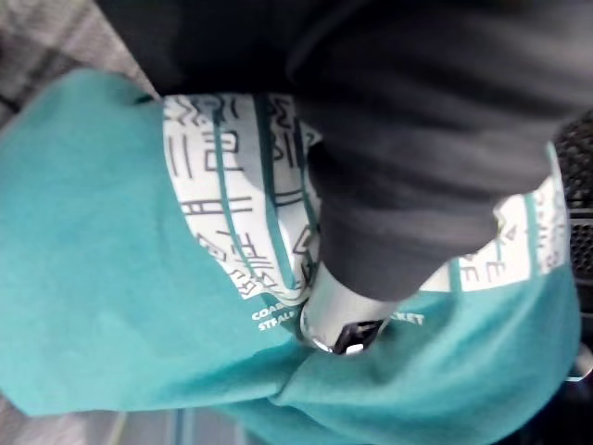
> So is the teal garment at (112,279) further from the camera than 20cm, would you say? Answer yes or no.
No.
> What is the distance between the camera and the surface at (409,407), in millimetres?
95
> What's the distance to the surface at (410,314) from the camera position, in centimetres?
9.0
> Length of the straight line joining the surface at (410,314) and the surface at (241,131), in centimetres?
7.5
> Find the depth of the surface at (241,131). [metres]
0.073
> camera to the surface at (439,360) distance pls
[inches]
3.4
